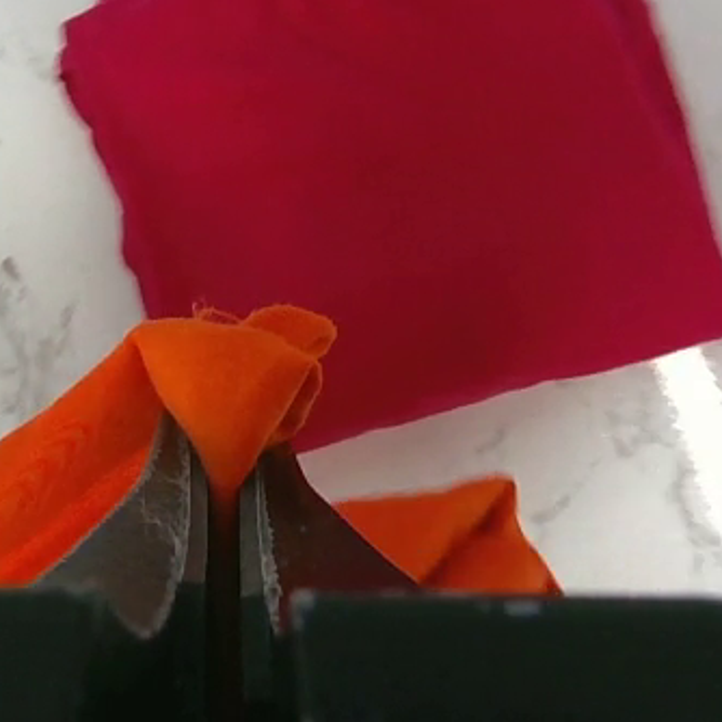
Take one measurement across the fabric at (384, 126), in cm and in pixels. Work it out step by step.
Physical span ≈ 20.8 cm
Edges: (123, 208), (656, 41)
Span in pixels = √((656 - 123)² + (208 - 41)²) = 559 px
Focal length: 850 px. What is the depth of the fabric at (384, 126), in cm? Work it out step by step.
Distance from the camera = focal length × physical span / span in pixels = 850 × 20.8 / 559 = 31.6 cm
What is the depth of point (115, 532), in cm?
9.2
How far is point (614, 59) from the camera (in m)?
0.276
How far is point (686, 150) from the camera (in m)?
0.281
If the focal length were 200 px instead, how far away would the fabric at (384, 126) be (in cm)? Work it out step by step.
Distance from the camera = focal length × physical span / span in pixels = 200 × 20.8 / 559 = 7.4 cm
